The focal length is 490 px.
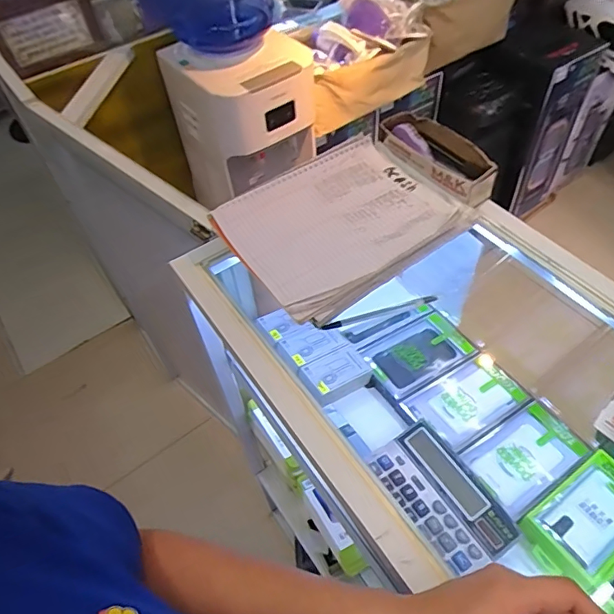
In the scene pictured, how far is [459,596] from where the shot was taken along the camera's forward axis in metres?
0.337

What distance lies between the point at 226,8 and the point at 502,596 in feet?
3.851

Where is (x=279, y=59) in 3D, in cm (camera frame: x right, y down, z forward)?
(-6.6, -60.2, 119.4)

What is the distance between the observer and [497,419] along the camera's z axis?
74.8 cm

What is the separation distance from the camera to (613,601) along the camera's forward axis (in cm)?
56.3

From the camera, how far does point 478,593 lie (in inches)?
13.10

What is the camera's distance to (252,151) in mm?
1262

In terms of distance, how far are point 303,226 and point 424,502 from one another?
0.387 m

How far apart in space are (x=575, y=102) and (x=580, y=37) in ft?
0.695

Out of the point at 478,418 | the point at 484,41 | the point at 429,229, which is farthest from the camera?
the point at 484,41

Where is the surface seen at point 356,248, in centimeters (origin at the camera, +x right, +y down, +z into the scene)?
(5.8, -6.8, 57.4)

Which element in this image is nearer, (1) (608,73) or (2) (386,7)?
(2) (386,7)

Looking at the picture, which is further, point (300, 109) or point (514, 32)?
point (514, 32)

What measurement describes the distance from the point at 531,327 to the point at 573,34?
1488mm

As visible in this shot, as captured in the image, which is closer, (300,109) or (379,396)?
(379,396)

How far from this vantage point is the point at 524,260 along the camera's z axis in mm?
639

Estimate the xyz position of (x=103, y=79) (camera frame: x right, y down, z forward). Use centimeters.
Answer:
(-58.8, -65.8, 142.0)

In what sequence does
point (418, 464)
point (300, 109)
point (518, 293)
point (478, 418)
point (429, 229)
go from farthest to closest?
point (300, 109)
point (518, 293)
point (478, 418)
point (418, 464)
point (429, 229)

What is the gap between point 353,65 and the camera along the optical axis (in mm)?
1379

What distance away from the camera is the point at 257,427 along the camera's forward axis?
0.950m

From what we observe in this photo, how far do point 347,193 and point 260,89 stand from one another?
0.669 metres

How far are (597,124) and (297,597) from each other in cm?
225.2

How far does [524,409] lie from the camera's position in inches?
30.06
